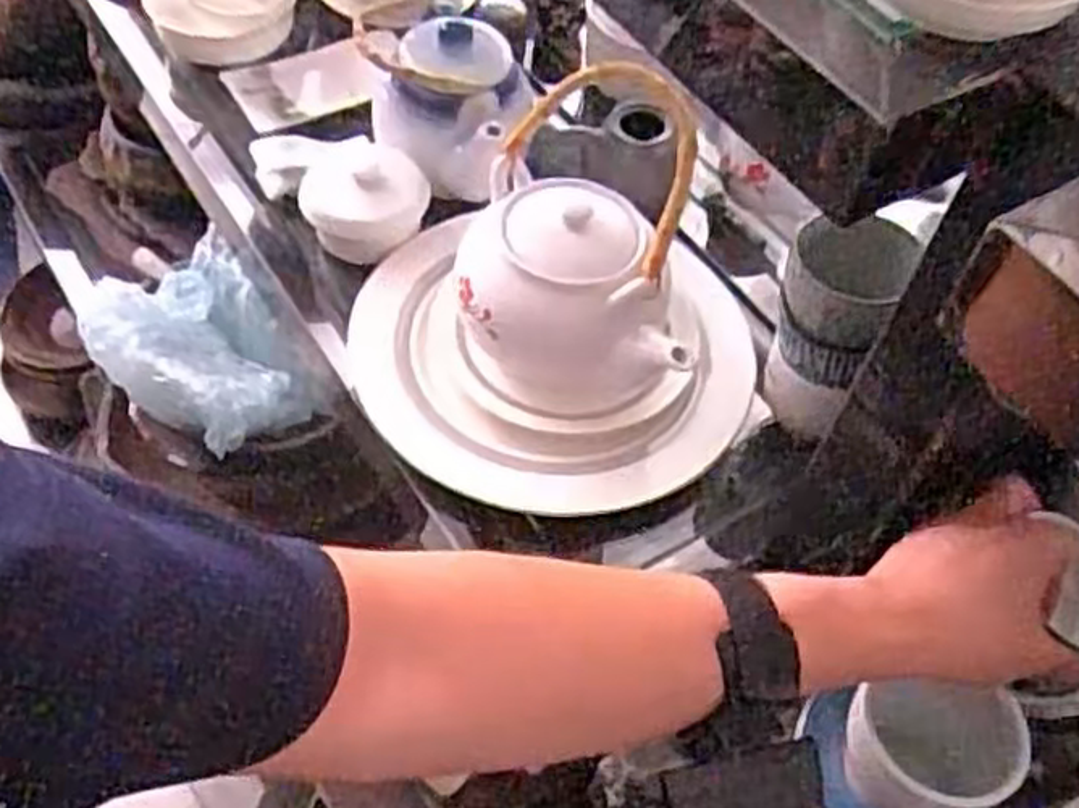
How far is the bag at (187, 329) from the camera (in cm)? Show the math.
Edges: (103, 277), (224, 457)
Actual span: about 16.5 cm
Span in pixels = sqrt((224 - 103)^2 + (457 - 277)^2) = 217 px
Focal length: about 1110 px
Depth = focal length * actual span / span in pixels = 1110 * 16.5 / 217 = 84.4 cm
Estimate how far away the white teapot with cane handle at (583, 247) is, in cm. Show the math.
Edges: (576, 71), (576, 420)
Actual span: about 21.0 cm
Span in pixels = 420 - 71 = 349 px
Depth = focal length * actual span / span in pixels = 1110 * 21.0 / 349 = 66.8 cm
